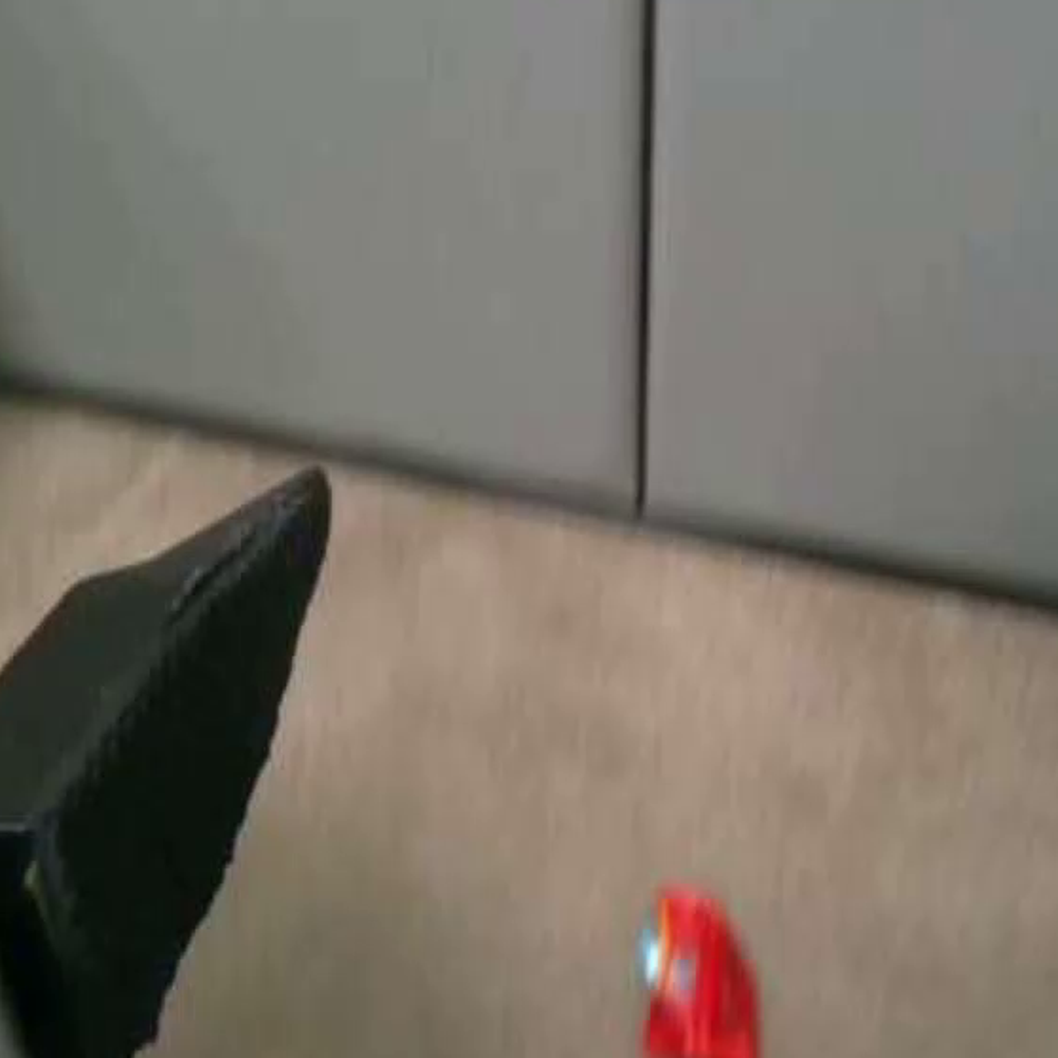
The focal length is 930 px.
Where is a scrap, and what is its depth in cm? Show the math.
Position in the image: (698, 985)
Edges: (649, 993), (759, 993)
Size in pixels = 759 - 649 = 110 px
Real size: about 5.1 cm
Depth = focal length * real size / size in pixels = 930 * 5.1 / 110 = 43.1 cm
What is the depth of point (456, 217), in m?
0.58
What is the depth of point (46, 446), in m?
0.69
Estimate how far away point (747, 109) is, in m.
0.50
